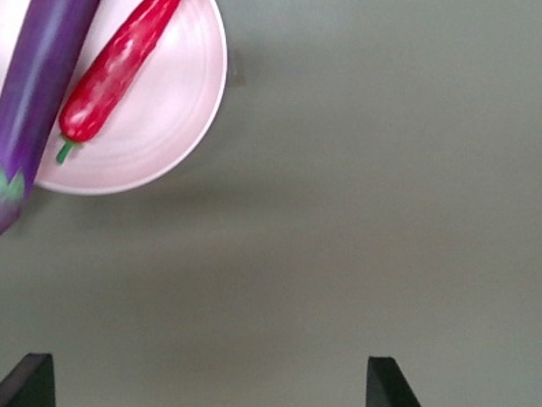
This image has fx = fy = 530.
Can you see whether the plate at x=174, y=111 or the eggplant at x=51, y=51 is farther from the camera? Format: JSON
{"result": "plate"}
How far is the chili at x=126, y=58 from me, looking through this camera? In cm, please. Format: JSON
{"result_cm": 36}
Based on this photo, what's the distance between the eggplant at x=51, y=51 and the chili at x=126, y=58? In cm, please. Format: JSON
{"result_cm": 5}
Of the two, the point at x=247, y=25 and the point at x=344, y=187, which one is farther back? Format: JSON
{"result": "point at x=344, y=187"}
